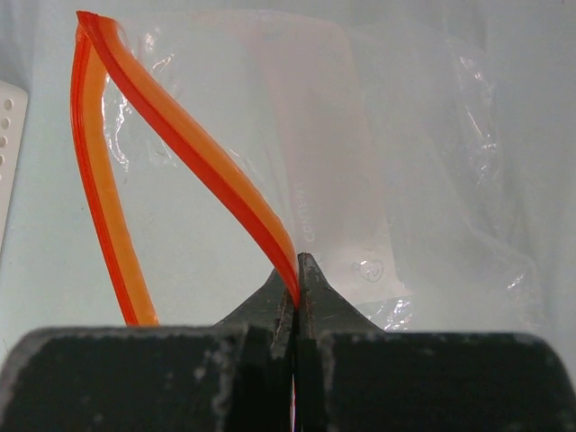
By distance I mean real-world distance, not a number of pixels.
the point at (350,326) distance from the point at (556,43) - 0.319 meters
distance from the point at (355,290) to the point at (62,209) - 0.254 meters
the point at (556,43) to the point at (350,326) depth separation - 0.205 meters
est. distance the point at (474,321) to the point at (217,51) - 0.298 meters
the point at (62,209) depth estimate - 0.331 meters
